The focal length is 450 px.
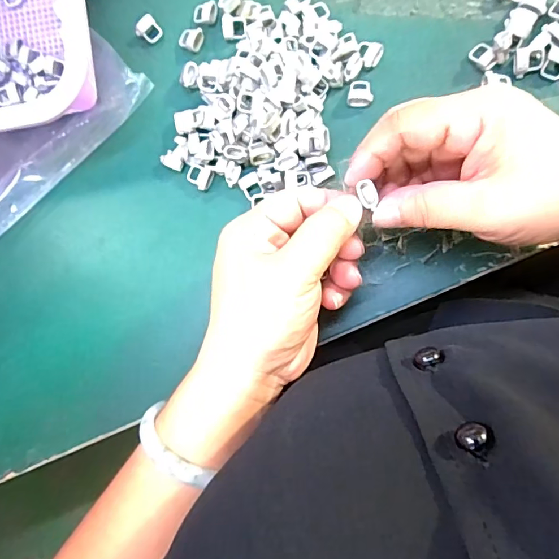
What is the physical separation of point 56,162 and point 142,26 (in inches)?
4.53

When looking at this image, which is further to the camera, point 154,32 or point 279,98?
point 154,32

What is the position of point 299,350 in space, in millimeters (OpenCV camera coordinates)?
(10, 36, 229)

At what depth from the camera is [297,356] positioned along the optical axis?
0.23 metres

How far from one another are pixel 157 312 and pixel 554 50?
11.68 inches

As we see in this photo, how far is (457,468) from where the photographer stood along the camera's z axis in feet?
0.45

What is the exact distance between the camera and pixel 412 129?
7.98 inches

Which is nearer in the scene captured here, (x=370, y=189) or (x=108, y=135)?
(x=370, y=189)

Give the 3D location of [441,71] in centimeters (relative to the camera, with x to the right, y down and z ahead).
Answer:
(10.3, -13.2, 28.5)

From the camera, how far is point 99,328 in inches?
12.41

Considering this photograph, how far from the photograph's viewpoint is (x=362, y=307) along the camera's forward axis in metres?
0.28

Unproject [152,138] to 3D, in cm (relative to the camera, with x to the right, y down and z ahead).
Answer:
(-9.0, -10.0, 32.0)

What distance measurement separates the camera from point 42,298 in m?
0.33

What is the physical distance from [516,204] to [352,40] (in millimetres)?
165

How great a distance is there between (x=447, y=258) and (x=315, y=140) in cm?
10.9

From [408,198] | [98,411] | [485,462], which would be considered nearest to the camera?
[485,462]

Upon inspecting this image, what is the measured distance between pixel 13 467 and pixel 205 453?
0.18 meters

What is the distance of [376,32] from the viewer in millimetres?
295

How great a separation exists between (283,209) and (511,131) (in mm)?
110

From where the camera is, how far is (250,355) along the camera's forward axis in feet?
0.70

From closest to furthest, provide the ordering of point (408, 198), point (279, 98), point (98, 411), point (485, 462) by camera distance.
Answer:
1. point (485, 462)
2. point (408, 198)
3. point (279, 98)
4. point (98, 411)

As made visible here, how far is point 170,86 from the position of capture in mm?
320

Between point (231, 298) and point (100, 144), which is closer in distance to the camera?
point (231, 298)
